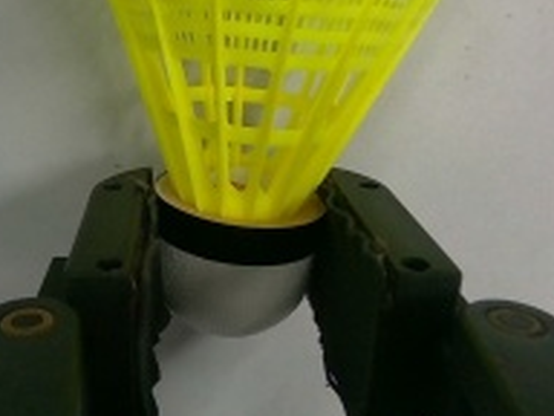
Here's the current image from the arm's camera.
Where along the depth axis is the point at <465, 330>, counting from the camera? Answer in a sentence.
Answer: Along the camera's viewing axis, the point at <465, 330> is 70 mm out.
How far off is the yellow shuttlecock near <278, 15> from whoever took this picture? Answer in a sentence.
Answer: Seen from the camera, the yellow shuttlecock near <278, 15> lies at a depth of 65 mm.
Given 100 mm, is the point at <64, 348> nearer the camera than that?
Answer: yep
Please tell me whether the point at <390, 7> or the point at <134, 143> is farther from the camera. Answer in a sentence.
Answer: Of the point at <390, 7> and the point at <134, 143>, the more distant from the viewpoint is the point at <134, 143>.
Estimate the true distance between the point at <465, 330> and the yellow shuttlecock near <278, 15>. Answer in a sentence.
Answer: The segment joining the point at <465, 330> and the yellow shuttlecock near <278, 15> has a length of 38 mm.
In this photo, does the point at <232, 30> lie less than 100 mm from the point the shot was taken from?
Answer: yep
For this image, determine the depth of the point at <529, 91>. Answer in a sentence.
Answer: The distance from the camera to the point at <529, 91> is 127 mm.
